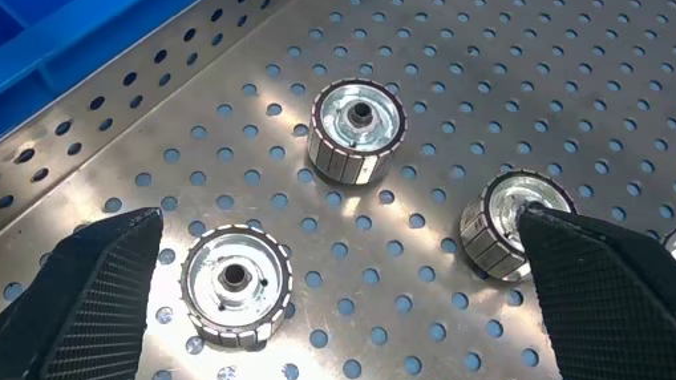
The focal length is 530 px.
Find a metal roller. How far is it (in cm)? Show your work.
Pixel: (359, 121)
Edges: (352, 184), (363, 80)
Apparent size = sqrt((363 - 352)**2 + (184 - 80)**2) = 105 px
True size ~ 4.4 cm
Distance from the camera = focal length * true size / apparent size = 530 * 4.4 / 105 = 22.2 cm
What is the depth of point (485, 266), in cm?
20.9
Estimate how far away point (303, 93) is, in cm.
24.9
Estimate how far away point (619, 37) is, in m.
0.286
